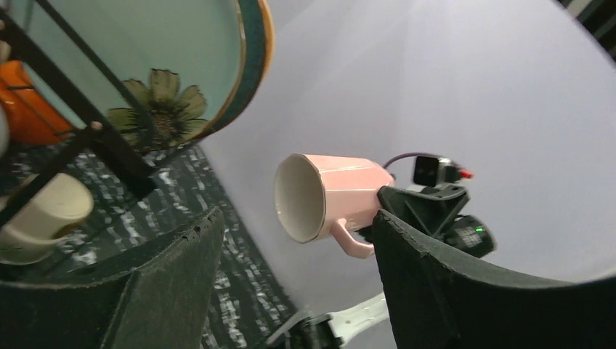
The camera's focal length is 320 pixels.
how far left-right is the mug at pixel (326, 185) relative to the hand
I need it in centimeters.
right: 2.3 cm
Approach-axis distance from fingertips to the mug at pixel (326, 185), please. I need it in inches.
about 3.3 in
